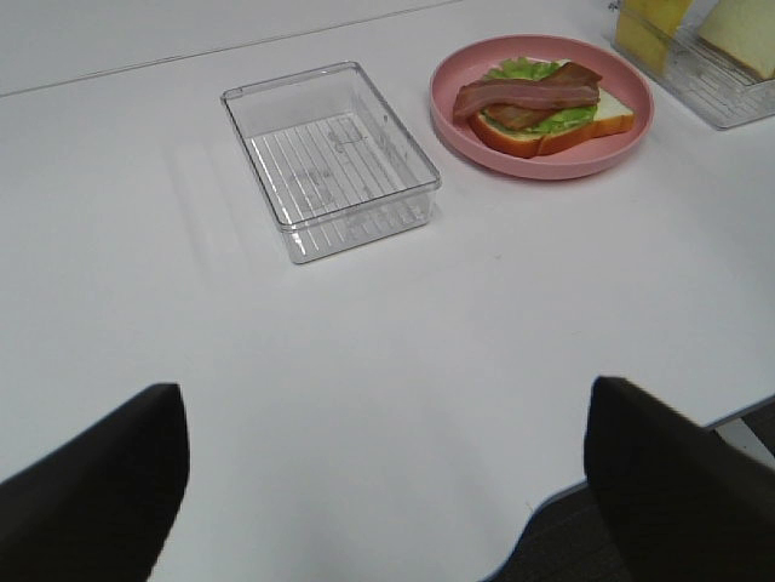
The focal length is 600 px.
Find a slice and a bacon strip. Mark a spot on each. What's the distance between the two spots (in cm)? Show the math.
Slice: at (614, 118), depth ≈ 55.4 cm
Bacon strip: at (572, 85), depth ≈ 56.4 cm
Gap across the image ≈ 4.9 cm
Depth gap = 56.4 - 55.4 = 1.0 cm
Distance = √(gap across the image² + depth gap²) = √(4.9² + 1.0²) = 5.0 cm
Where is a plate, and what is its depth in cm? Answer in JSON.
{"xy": [593, 157], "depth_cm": 54.7}
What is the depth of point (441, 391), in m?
0.40
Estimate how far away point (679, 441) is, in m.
0.09
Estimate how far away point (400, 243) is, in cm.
48.9
